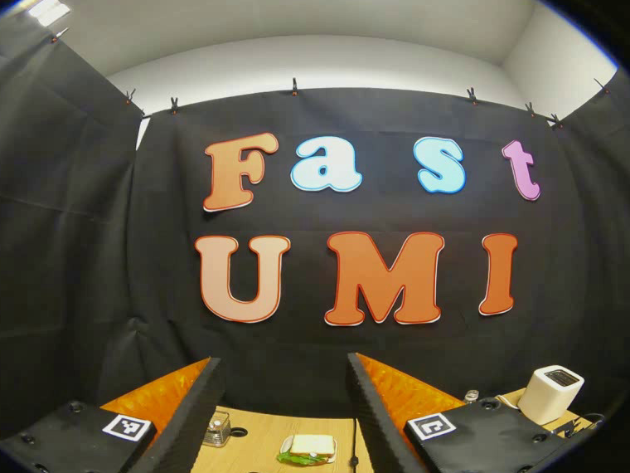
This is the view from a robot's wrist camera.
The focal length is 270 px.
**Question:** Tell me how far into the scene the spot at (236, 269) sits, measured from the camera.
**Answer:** 75.8 centimeters

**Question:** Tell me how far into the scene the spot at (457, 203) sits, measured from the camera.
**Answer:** 71.5 centimeters

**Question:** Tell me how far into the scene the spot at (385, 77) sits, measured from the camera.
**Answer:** 163.9 centimeters

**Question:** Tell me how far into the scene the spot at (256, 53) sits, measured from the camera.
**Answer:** 173.8 centimeters

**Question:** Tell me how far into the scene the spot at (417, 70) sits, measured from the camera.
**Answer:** 164.4 centimeters

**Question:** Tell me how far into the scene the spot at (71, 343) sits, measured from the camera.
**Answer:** 42.8 centimeters

